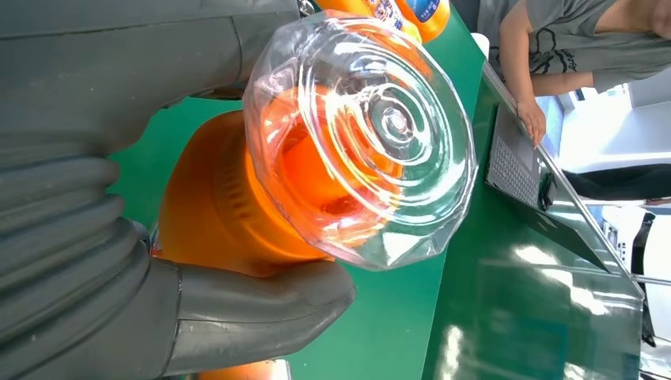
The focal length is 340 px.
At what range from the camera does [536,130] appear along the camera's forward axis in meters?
0.998

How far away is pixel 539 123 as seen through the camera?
99.7cm
